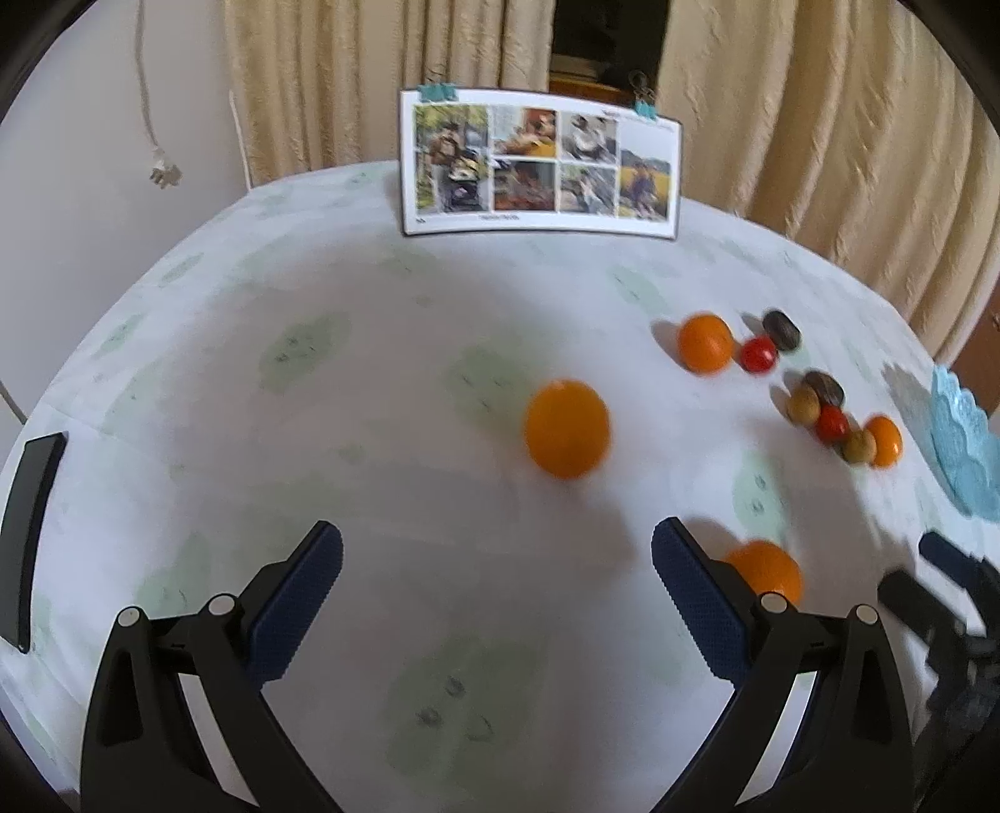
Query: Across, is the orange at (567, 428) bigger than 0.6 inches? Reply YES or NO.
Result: YES
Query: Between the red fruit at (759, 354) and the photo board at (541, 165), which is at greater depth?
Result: the photo board
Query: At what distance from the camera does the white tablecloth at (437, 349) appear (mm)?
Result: 219 millimetres
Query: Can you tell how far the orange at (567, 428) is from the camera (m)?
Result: 0.151 metres
